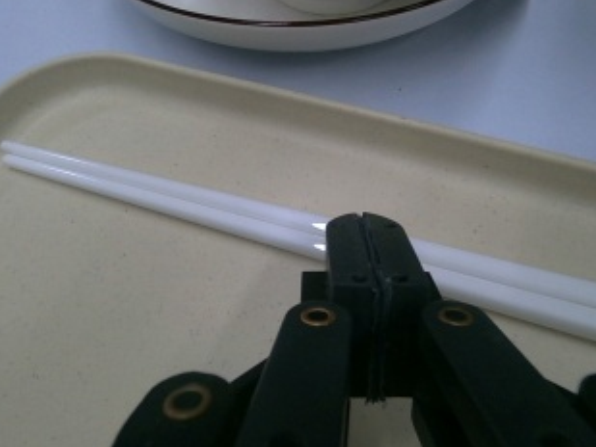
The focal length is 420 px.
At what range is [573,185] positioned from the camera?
111mm

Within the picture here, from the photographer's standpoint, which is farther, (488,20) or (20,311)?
(488,20)

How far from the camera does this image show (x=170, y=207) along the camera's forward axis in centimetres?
12.4

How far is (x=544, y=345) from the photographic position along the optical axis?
0.10 meters

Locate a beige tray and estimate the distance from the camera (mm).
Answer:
[53,313], 114 mm

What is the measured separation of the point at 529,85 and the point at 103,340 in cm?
15.0

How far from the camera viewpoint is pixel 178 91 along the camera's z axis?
0.465 feet

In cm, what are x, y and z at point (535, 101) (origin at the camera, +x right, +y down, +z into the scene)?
(7.7, -4.0, 13.2)

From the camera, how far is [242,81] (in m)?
0.13

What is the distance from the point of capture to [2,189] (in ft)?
0.44

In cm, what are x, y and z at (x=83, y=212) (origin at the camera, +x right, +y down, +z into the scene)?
(-6.4, -0.3, 12.7)

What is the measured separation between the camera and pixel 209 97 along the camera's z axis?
5.46 inches

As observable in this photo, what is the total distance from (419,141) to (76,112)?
11.5cm

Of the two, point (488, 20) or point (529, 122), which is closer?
point (529, 122)

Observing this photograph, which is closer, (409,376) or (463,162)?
(409,376)

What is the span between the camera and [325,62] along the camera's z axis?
149 mm

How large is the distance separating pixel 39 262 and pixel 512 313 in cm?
12.8
